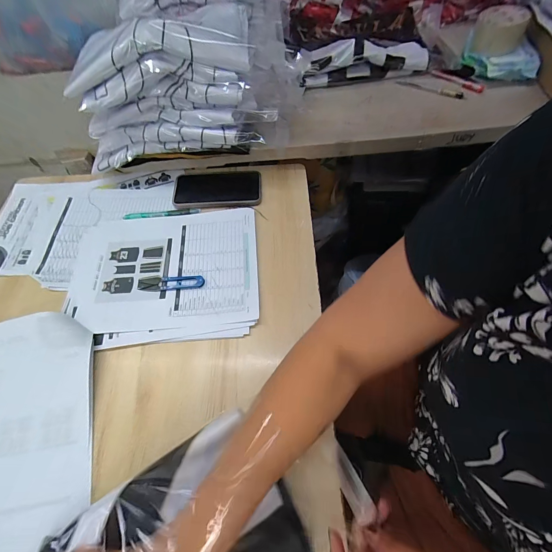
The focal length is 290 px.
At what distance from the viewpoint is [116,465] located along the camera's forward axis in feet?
1.131

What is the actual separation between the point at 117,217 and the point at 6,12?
1.296 ft

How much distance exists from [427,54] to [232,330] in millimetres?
661

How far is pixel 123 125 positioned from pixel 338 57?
431 millimetres

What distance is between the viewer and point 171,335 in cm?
42.7

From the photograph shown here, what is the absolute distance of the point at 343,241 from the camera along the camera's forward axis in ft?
3.441

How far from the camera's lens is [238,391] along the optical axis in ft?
1.275

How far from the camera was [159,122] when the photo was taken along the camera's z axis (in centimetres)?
48.6

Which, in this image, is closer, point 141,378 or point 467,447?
point 467,447

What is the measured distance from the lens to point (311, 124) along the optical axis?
0.555m

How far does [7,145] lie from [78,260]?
125.9 cm

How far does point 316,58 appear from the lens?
589 millimetres

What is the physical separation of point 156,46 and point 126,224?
27.7cm

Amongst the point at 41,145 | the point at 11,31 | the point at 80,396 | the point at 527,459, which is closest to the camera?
the point at 527,459

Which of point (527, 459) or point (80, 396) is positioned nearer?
point (527, 459)

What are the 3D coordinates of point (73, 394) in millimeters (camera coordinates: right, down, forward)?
(-269, 157, 388)

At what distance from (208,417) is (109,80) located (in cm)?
50.7

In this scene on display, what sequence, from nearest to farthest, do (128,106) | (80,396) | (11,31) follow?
(80,396) < (128,106) < (11,31)

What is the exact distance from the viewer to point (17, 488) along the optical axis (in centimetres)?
34.4

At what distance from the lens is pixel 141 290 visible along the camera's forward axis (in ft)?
1.522

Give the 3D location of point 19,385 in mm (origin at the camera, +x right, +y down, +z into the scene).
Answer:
(-345, 147, 392)

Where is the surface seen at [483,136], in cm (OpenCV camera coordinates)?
(37.6, -25.2, 52.9)

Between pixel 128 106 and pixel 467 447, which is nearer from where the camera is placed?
pixel 467 447
